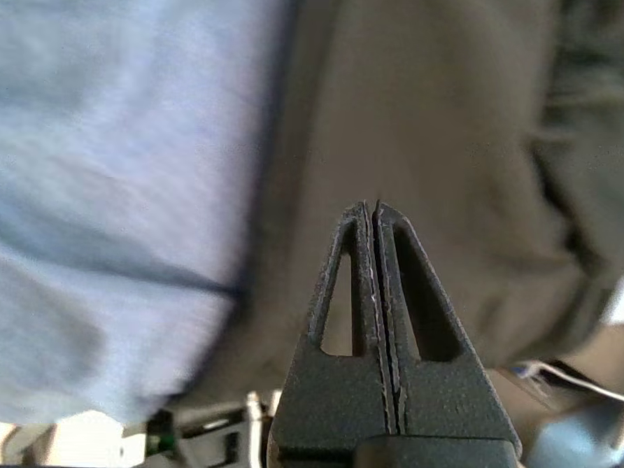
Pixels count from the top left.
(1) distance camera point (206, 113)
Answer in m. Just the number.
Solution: 0.192
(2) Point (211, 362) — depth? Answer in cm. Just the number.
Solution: 25.7
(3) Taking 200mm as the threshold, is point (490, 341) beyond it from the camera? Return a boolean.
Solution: True
